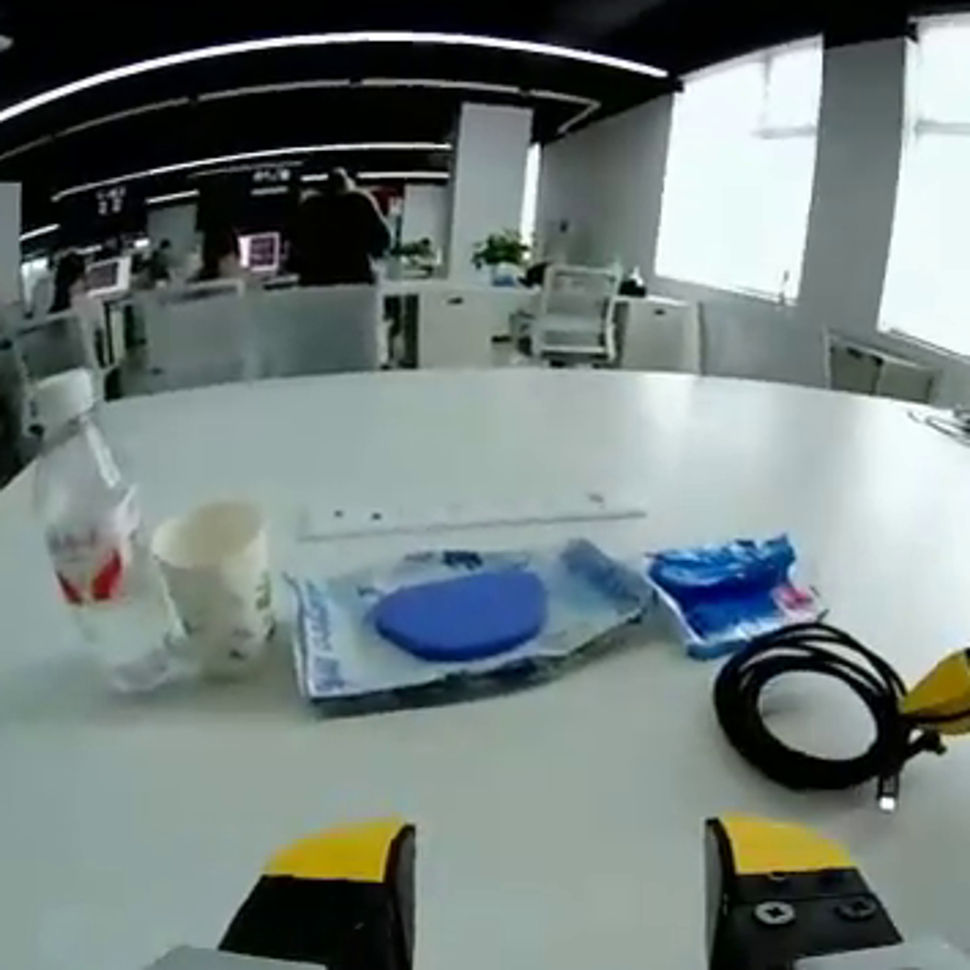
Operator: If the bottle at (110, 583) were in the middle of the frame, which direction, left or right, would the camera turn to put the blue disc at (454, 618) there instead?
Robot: right
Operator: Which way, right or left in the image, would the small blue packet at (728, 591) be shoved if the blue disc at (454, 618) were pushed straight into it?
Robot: right
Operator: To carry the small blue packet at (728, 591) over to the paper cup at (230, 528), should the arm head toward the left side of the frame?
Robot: yes
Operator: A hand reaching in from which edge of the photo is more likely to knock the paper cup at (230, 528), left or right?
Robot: left
